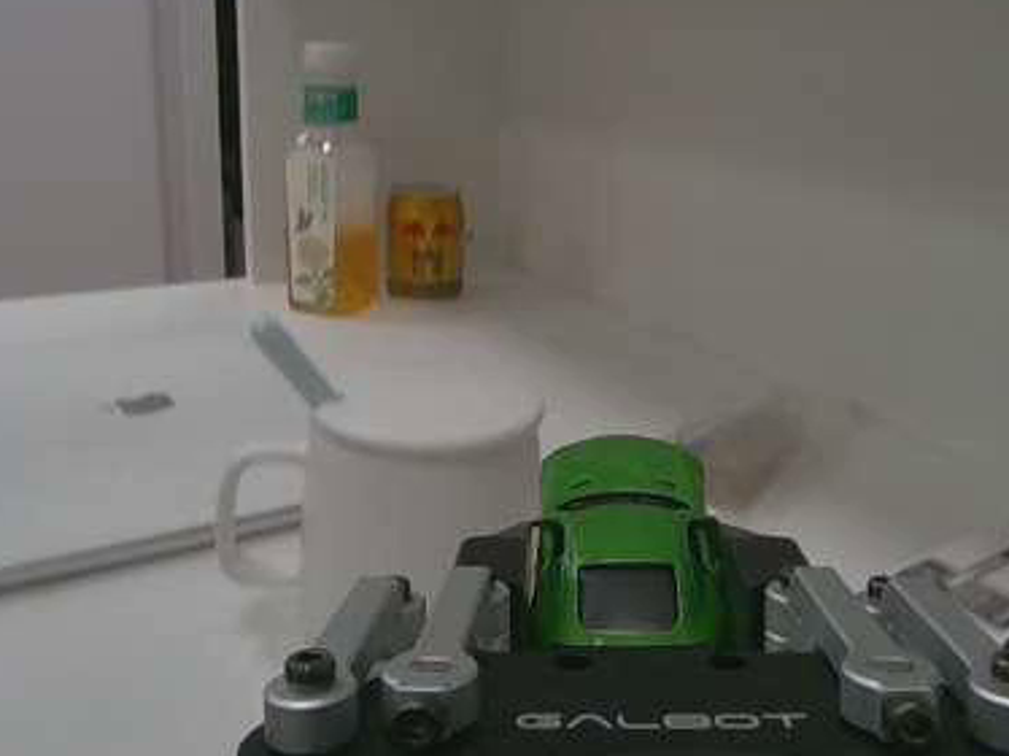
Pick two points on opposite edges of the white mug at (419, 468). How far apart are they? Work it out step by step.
Actual size ≈ 12.6 cm
Endpoints: (244, 582), (529, 397)
Size in pixels = √((529 - 244)² + (582 - 397)²) = 340 px
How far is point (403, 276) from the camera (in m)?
0.86
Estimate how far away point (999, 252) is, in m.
0.57
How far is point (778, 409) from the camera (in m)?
0.64
